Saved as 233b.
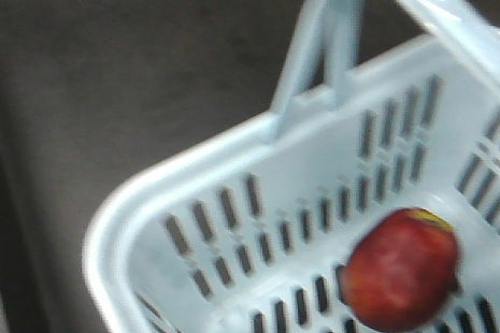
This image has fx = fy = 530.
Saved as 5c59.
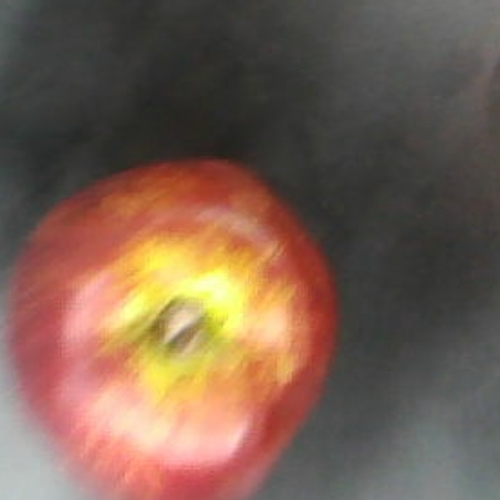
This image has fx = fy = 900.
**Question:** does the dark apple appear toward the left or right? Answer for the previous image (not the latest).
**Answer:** right

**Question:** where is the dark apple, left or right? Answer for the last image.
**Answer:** left

